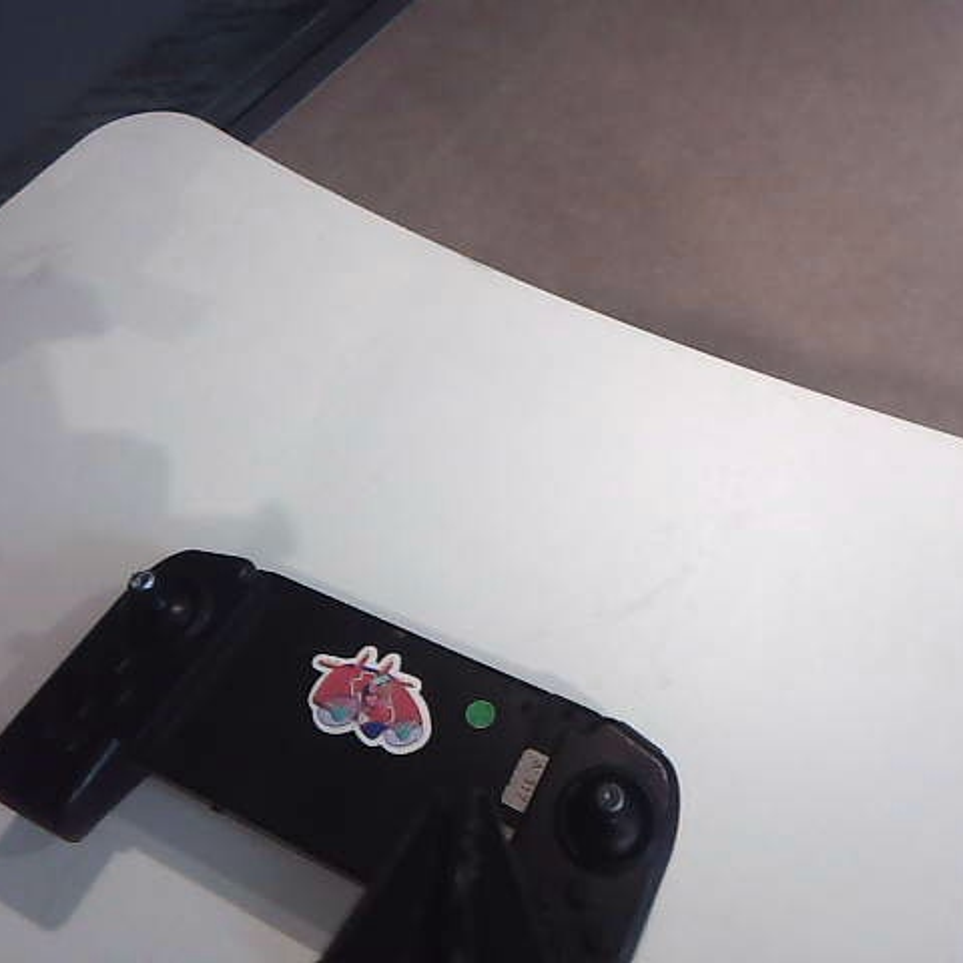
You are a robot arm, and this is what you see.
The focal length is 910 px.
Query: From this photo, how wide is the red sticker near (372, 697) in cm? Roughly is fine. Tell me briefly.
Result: Somewhere near 3 cm.
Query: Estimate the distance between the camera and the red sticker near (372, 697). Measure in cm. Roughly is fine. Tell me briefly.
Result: 31 cm.
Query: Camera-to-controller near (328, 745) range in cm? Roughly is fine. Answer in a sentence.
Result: The controller near (328, 745) sits about 31 cm away.
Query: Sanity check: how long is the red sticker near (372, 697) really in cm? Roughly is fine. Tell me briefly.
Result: 4 cm.
